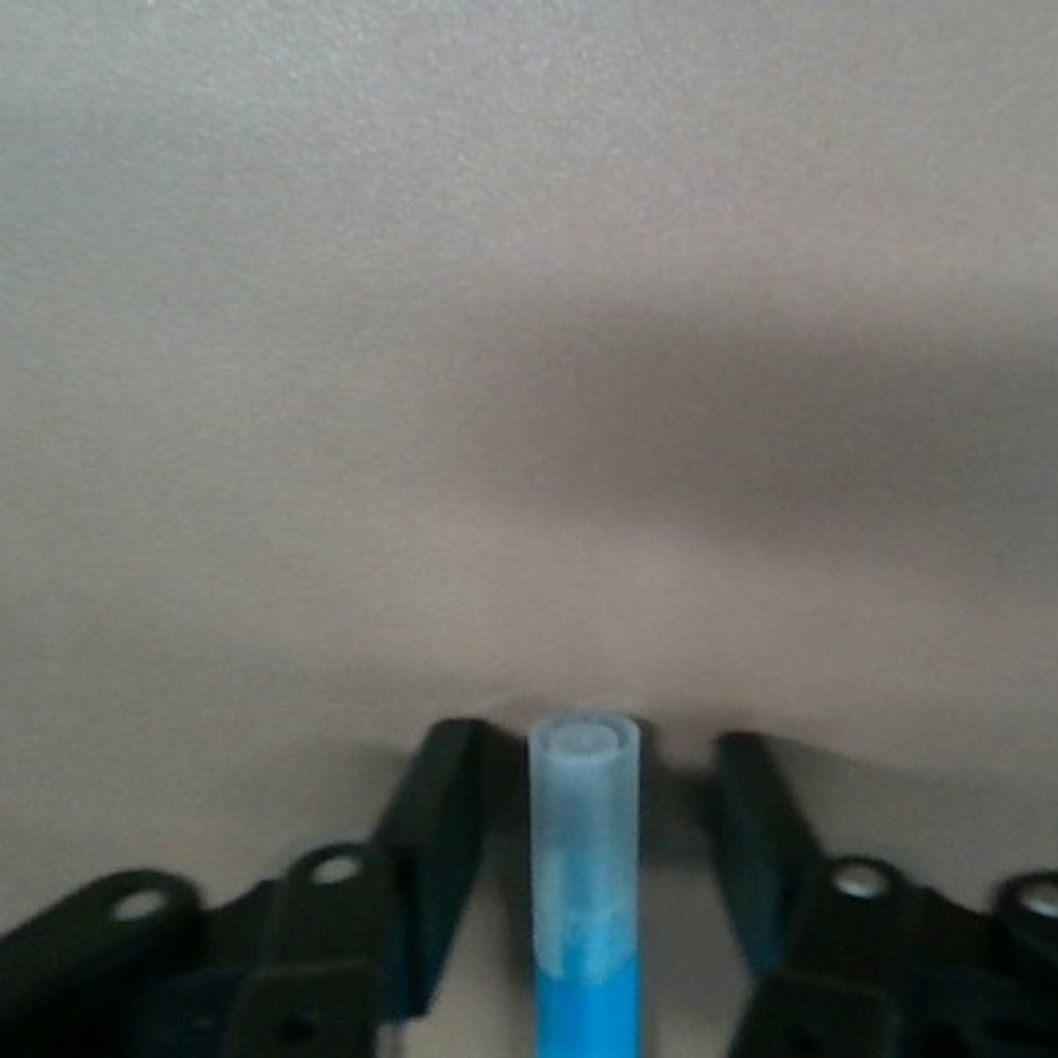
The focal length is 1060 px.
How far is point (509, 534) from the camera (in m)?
0.149
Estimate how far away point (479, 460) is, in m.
0.147
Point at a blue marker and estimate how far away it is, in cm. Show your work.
Position in the image: (586, 950)
Endpoints: (531, 887), (638, 887)
Size in the image = 638 - 531 = 107 px
Physical size ~ 1.5 cm
Depth = focal length * physical size / size in the image = 1060 * 1.5 / 107 = 14.9 cm
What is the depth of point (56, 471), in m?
0.151
